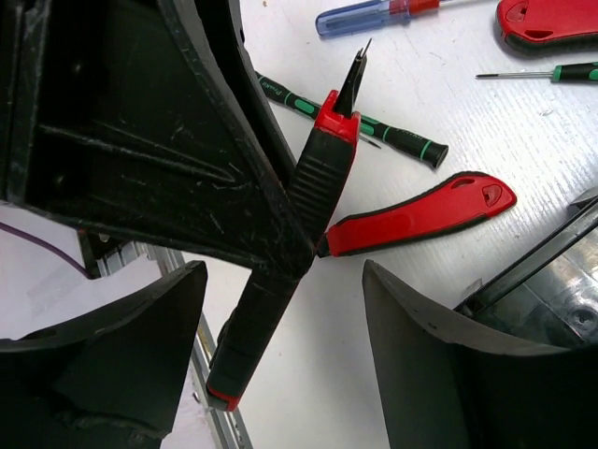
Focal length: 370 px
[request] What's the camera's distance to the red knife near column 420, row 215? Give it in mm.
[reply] The red knife near column 420, row 215 sits about 271mm away.
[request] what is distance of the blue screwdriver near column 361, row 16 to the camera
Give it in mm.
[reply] About 303mm.
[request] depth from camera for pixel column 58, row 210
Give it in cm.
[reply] 9.8cm or so.
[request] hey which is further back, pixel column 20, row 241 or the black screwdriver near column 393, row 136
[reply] Pixel column 20, row 241 is the more distant one.
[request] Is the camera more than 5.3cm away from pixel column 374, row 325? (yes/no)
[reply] Yes.
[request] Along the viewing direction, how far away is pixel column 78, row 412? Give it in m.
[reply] 0.065m, roughly.
